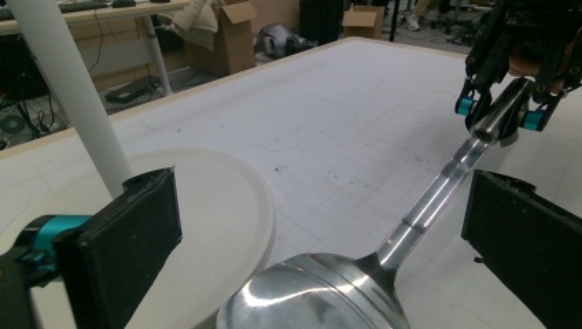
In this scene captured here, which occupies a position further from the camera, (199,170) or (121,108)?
(121,108)

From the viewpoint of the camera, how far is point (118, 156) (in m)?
0.19

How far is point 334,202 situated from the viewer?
0.853 ft

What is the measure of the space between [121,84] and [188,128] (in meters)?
2.32

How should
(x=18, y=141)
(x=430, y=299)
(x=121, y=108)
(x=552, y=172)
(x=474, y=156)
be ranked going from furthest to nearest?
(x=121, y=108) → (x=18, y=141) → (x=552, y=172) → (x=474, y=156) → (x=430, y=299)

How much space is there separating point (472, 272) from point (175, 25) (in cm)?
229.6

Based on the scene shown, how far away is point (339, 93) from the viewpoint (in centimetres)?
45.1

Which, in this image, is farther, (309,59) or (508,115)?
(309,59)

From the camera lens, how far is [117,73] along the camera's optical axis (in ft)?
7.33

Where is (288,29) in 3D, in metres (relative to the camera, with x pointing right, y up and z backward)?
(-0.021, 1.224, -2.689)

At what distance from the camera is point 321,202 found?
260mm

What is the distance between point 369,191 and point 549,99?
0.510ft

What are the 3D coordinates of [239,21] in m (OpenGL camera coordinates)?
(-0.373, 1.034, -2.139)

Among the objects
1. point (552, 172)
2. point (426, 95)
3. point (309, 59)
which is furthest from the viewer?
point (309, 59)

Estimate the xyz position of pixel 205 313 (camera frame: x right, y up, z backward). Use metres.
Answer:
(-0.050, -0.087, -0.173)

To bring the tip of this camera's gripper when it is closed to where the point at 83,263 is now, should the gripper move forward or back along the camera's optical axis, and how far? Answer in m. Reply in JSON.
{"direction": "back", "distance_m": 0.061}

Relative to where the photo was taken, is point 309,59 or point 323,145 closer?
point 323,145

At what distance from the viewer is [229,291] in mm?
184

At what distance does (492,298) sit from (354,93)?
0.33 metres

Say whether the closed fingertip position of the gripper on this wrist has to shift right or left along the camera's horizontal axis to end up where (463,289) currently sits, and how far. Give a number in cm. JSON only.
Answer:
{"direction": "right", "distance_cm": 10.1}

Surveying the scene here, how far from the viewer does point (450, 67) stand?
1.754 feet

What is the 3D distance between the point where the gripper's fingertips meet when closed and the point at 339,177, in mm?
178

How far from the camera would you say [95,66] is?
67.41 inches

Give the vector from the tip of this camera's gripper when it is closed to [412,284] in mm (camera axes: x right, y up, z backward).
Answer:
(70, -71, -81)

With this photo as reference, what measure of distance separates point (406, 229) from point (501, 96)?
0.499 feet

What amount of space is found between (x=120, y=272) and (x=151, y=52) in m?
2.08

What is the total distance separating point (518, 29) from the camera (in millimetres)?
248
